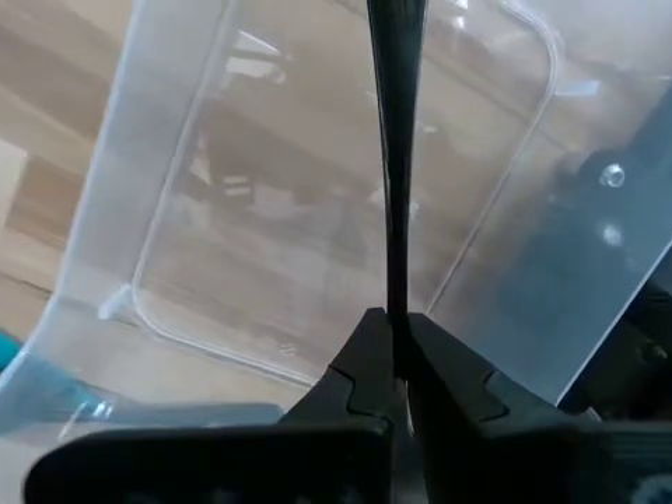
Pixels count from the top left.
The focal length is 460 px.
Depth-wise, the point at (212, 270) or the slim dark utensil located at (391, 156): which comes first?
the slim dark utensil located at (391, 156)
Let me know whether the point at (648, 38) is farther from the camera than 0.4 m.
no
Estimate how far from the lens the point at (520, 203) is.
0.181 m
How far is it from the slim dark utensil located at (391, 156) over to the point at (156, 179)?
0.116 m
